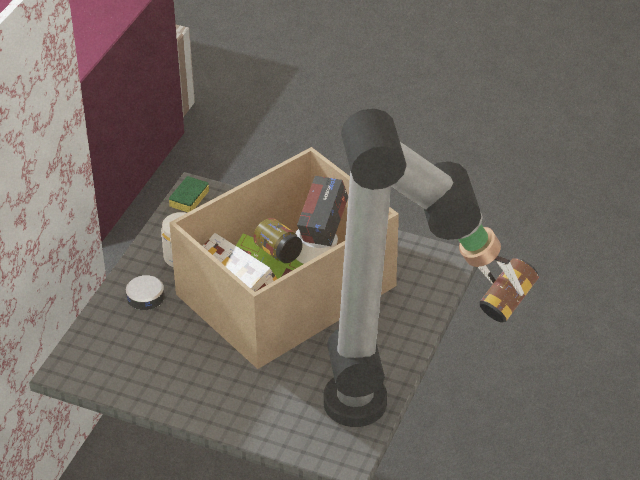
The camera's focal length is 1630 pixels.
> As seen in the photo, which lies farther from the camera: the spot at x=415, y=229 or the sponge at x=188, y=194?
the spot at x=415, y=229
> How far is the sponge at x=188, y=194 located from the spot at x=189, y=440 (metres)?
0.73 m
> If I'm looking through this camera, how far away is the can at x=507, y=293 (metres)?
3.25 m
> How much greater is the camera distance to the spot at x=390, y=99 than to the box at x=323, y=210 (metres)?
2.16 m
